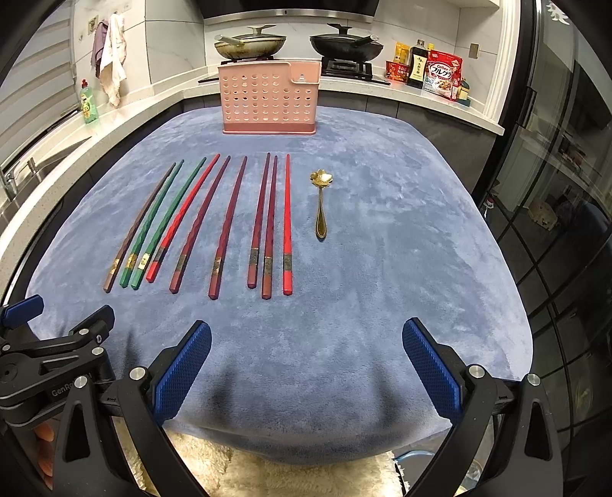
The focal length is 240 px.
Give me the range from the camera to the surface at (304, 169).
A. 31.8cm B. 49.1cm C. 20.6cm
A. 31.8cm
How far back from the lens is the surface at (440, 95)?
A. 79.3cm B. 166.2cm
A. 79.3cm
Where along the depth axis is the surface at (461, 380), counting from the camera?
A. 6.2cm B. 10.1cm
A. 6.2cm
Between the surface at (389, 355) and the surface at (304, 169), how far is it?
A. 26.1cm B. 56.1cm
A. 26.1cm
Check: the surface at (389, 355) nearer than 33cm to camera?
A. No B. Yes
B. Yes
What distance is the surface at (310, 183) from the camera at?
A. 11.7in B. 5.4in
A. 11.7in
